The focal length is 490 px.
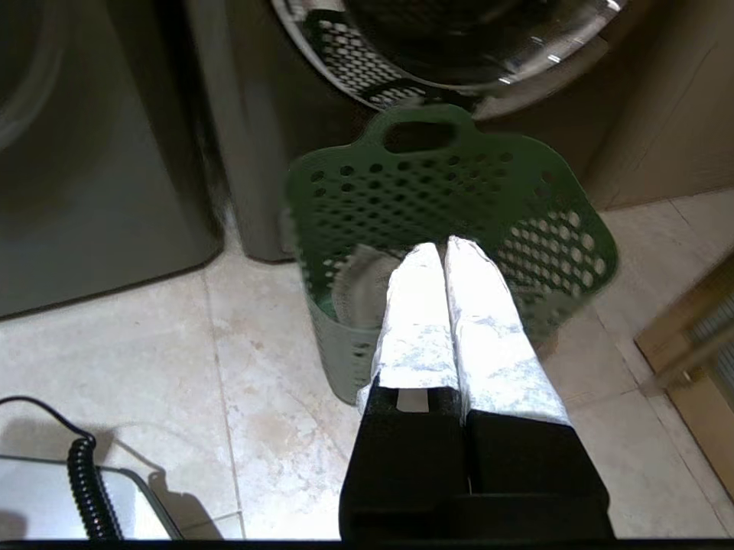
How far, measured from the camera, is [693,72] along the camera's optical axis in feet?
2.466

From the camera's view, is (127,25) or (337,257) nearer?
(127,25)

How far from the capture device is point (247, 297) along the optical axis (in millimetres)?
885

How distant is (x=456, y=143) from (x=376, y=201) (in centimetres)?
14.0

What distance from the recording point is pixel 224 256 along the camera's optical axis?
0.921 metres

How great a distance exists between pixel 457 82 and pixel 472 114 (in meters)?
0.050

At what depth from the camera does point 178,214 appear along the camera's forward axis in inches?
29.93

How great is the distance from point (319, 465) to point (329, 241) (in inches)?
13.02

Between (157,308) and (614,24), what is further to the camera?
(157,308)

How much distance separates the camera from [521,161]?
2.306 ft

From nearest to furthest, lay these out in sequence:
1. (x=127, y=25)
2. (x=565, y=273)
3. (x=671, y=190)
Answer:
(x=127, y=25)
(x=565, y=273)
(x=671, y=190)

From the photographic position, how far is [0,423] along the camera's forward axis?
747 millimetres

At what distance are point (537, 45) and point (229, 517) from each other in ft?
2.488

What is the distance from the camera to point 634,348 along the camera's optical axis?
2.882 feet

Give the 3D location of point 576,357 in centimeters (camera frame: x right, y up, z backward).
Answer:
(37.8, -14.8, -86.3)

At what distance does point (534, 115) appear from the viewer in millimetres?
739

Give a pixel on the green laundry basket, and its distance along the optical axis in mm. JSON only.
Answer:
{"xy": [446, 184], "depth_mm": 716}

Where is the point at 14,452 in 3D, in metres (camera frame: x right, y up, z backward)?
(-0.489, -0.248, -0.724)
